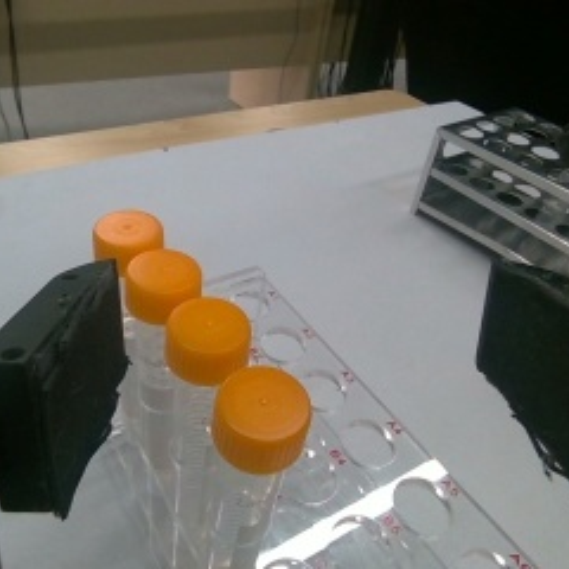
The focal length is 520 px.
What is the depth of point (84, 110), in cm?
215.3
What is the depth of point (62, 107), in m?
2.144
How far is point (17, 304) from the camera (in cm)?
29.2
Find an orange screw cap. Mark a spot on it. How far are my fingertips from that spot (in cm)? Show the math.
Where the fingertips would meet: pixel (294, 294), depth ≈ 11.2 cm
Orange screw cap: pixel (209, 328), depth ≈ 12.4 cm
Ahead = object depth − fingertip depth = 12.4 − 11.2 = 1.2 cm
Right of the fingertips ≈ -1.9 cm
Down from the fingertips ≈ 0.8 cm
Distance = √(ahead² + right² + down²) = √(1.2² + (-1.9)² + 0.8²) = 2.4 cm
